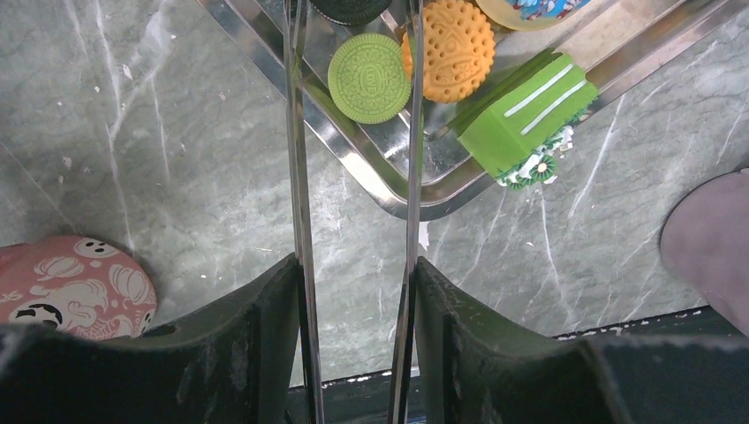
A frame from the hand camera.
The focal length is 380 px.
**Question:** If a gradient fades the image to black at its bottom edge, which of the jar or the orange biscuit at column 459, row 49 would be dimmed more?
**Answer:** the jar

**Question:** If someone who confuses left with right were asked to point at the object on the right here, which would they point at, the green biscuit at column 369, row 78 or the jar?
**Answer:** the jar

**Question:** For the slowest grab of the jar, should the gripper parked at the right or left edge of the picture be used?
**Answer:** right

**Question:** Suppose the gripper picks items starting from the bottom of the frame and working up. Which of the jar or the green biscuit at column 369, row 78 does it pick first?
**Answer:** the jar

